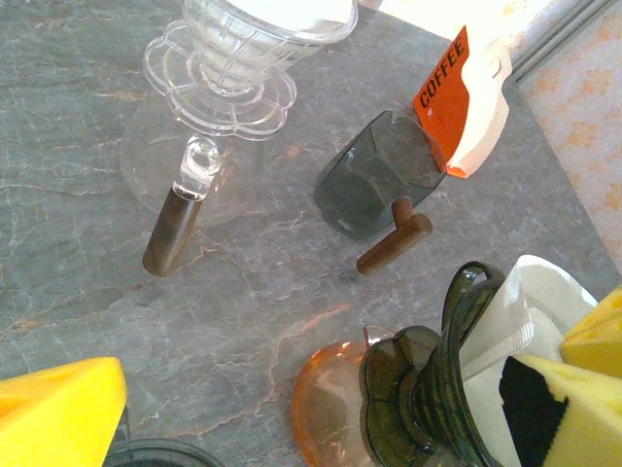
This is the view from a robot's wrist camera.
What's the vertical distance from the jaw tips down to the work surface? 19.4 cm
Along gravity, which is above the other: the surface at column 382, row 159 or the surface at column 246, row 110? The surface at column 246, row 110
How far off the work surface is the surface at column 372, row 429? 9.6 cm
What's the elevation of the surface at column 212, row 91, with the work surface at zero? 11.5 cm
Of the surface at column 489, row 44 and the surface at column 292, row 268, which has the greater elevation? The surface at column 489, row 44
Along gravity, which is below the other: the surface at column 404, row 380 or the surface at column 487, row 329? The surface at column 404, row 380
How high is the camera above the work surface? 28.3 cm
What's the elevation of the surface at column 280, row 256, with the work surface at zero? 0.0 cm
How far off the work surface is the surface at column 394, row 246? 6.3 cm
